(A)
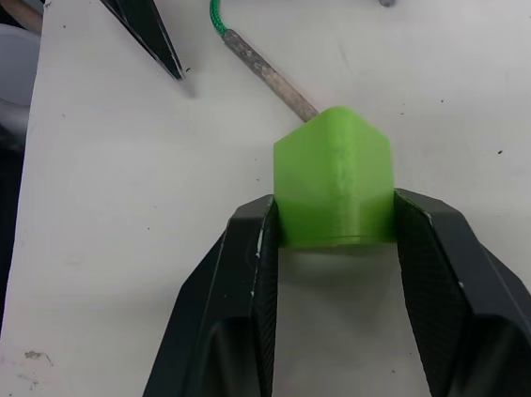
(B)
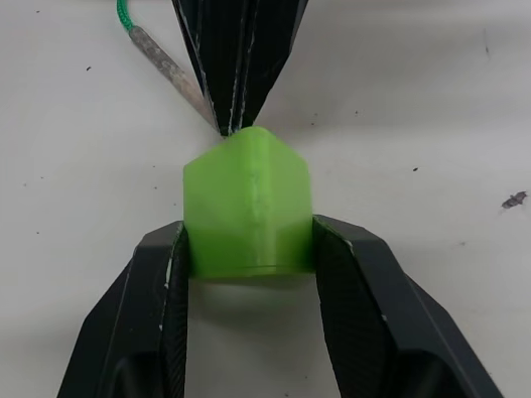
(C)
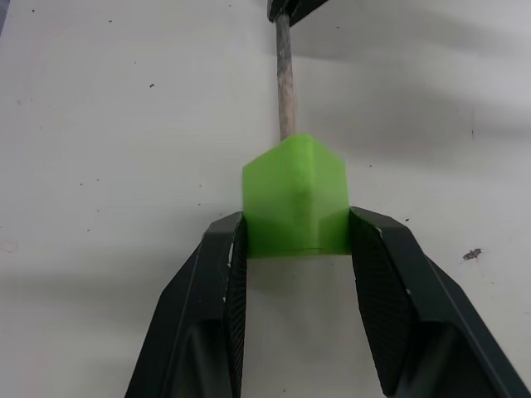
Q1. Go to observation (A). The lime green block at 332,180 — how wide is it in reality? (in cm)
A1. About 3.0 cm.

